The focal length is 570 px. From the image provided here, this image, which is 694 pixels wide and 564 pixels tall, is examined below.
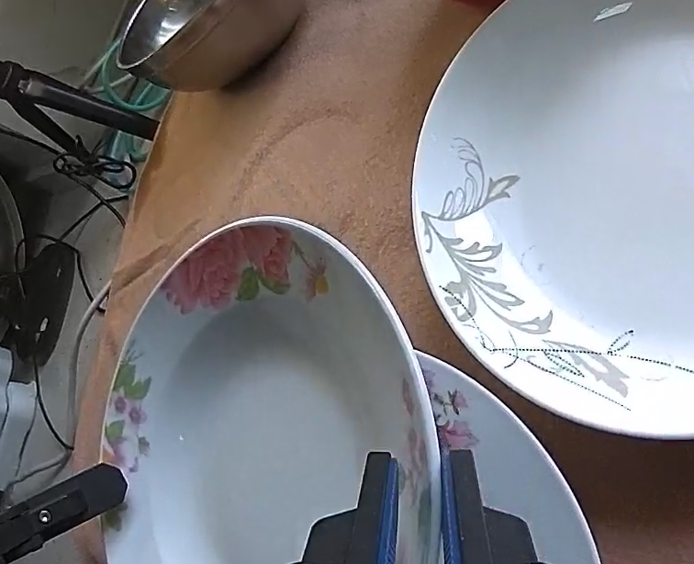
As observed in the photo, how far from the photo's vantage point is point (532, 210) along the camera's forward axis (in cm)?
19.7

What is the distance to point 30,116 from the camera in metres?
0.445

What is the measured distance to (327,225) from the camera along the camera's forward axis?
264 mm

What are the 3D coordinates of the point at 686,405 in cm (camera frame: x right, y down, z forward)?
(9.1, 3.3, 13.1)

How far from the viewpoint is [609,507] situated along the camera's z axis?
0.151 meters

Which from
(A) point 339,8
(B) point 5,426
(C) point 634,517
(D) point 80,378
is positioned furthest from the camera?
(B) point 5,426

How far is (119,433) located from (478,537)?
0.596ft

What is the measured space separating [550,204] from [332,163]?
118 mm

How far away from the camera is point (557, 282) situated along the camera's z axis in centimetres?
18.3

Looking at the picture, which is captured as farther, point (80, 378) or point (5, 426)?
point (5, 426)

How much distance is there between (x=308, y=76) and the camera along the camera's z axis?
12.37 inches

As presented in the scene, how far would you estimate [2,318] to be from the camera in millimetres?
597

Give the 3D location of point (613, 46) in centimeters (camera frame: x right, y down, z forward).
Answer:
(9.9, -9.3, 18.8)

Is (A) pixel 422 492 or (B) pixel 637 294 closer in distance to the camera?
(A) pixel 422 492

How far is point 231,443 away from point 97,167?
13.67 inches

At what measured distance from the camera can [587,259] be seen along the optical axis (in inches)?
7.04

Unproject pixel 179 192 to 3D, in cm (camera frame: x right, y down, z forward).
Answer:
(-11.2, -6.0, 36.3)

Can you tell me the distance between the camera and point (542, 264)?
188mm

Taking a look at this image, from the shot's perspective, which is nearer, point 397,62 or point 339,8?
point 397,62

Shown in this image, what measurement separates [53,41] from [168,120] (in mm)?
267

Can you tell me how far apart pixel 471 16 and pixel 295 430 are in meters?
0.205

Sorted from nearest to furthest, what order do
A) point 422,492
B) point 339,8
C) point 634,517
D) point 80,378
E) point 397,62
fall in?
point 422,492 < point 634,517 < point 397,62 < point 339,8 < point 80,378

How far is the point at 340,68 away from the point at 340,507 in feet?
0.755
